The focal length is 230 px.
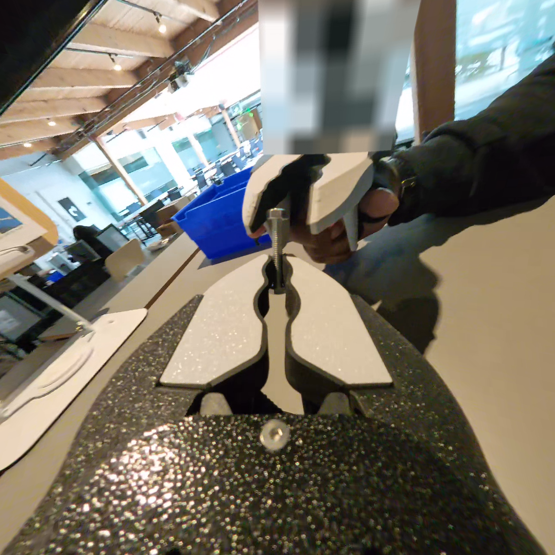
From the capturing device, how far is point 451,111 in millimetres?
1327

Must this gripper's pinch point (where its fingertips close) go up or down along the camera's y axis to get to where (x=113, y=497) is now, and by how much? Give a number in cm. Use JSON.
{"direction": "down", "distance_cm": 4.9}

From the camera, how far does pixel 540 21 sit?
282.4cm

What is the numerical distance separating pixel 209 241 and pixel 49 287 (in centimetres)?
222.5

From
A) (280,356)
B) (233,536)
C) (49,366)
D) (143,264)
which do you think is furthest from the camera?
(143,264)

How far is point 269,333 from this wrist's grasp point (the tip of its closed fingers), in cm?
11.9

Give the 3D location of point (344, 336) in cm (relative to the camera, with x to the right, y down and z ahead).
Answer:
(2.3, 2.0, 7.9)

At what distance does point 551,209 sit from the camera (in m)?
0.22

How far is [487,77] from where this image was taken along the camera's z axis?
3247mm

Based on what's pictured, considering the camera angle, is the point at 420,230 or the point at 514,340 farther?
the point at 420,230

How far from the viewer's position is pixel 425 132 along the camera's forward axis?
4.512 feet

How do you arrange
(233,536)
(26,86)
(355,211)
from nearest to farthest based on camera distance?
(233,536) → (355,211) → (26,86)

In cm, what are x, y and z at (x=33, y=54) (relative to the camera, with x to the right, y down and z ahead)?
(-233.1, -213.2, 222.9)

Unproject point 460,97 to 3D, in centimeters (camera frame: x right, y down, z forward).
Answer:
(279.5, -275.0, 355.3)

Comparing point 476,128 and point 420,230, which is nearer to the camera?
point 476,128

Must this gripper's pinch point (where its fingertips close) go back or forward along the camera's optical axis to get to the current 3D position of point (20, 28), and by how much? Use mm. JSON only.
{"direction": "forward", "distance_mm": 1881}

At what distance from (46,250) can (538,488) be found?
0.59 m

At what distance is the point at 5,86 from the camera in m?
2.55

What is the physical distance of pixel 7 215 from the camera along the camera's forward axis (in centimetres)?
35.8

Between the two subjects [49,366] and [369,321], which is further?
[49,366]

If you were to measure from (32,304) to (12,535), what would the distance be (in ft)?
8.55

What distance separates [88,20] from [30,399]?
403.1 cm

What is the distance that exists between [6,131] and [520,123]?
792.2cm

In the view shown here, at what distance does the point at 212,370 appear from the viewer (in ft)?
0.22

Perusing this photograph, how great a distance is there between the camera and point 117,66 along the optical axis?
184.55 inches

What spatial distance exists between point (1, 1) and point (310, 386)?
3.68 m

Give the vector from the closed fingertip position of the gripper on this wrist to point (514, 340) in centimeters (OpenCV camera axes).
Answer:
(15.3, 5.0, 0.6)
